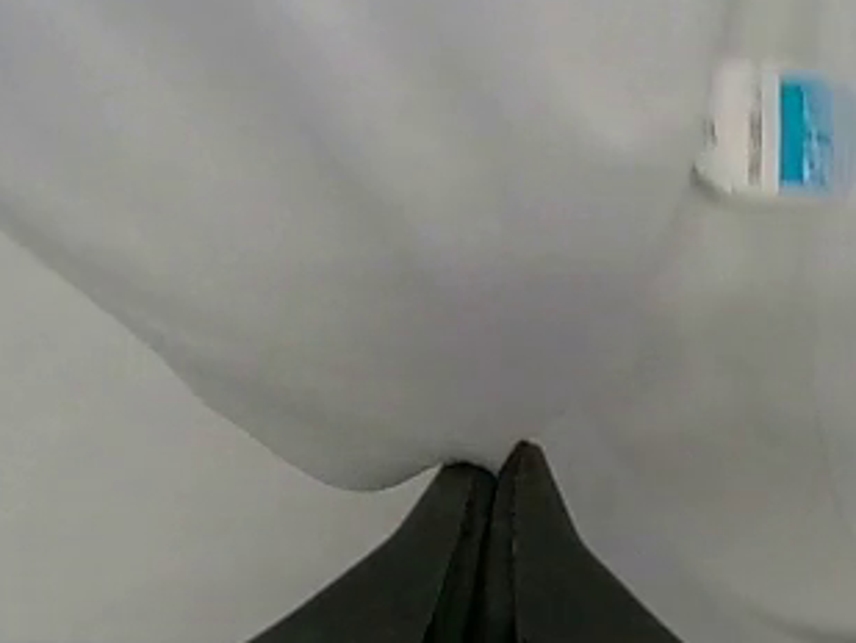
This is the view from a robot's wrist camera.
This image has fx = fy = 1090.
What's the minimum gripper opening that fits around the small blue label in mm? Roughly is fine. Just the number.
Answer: 15
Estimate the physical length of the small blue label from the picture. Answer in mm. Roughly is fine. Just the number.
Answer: 21
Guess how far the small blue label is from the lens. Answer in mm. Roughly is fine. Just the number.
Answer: 203
